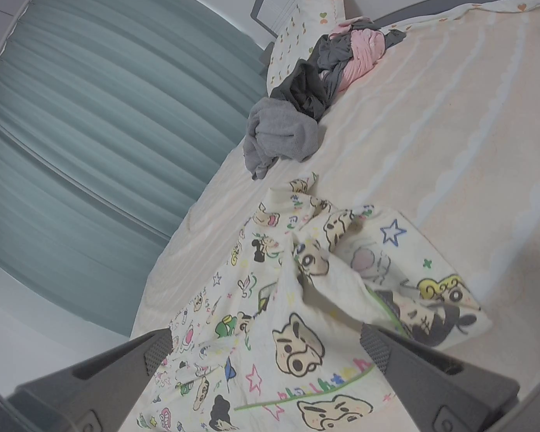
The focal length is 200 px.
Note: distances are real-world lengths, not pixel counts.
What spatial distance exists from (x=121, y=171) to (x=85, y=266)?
1.045m

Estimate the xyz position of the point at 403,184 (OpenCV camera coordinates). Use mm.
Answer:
(137, -34, 185)

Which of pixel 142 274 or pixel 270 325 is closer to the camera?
pixel 270 325

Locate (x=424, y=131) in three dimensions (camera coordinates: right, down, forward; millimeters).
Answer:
(178, -99, 190)

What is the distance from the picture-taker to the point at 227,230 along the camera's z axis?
508mm

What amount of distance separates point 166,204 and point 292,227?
1537mm

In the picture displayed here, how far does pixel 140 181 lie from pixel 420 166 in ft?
5.563

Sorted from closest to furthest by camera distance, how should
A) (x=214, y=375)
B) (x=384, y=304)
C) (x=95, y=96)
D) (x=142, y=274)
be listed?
(x=384, y=304) < (x=214, y=375) < (x=95, y=96) < (x=142, y=274)

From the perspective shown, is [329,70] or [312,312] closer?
[312,312]

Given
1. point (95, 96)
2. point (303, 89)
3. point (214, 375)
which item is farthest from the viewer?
point (95, 96)

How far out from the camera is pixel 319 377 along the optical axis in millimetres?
107

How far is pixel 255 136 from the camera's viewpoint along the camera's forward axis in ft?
1.613

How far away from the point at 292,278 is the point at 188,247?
702mm

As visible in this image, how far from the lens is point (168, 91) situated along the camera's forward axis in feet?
4.013

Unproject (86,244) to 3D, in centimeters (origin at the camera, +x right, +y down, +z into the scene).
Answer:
(-166.1, 23.5, 139.9)

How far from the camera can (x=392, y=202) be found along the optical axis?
18.5 centimetres

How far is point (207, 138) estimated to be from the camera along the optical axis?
56.46 inches

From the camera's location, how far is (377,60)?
0.384 meters

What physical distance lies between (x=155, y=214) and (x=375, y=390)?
5.751 ft

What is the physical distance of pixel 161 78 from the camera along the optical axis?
1.167 metres

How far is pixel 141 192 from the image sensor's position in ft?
4.663

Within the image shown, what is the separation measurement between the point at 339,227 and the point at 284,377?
14.0cm

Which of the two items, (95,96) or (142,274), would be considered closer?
(95,96)
